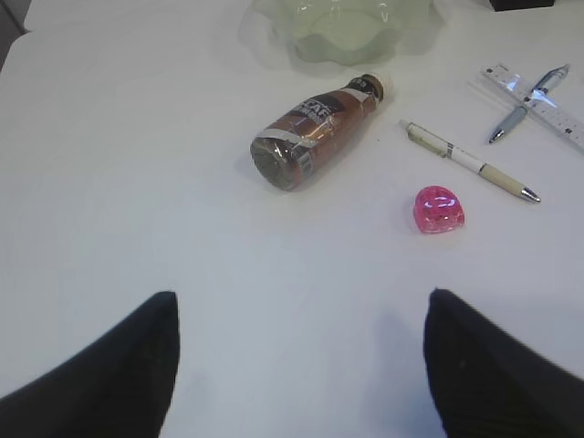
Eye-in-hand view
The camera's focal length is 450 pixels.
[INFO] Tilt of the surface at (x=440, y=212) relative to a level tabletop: 10 deg
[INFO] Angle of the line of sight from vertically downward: 35 deg
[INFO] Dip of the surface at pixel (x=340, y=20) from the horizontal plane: 1 deg
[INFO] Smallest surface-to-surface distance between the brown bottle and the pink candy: 3.2 in
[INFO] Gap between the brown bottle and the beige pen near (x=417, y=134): 1.0 in
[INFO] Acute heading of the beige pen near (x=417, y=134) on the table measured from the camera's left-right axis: 46 deg
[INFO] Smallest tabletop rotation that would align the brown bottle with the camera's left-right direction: 39 deg
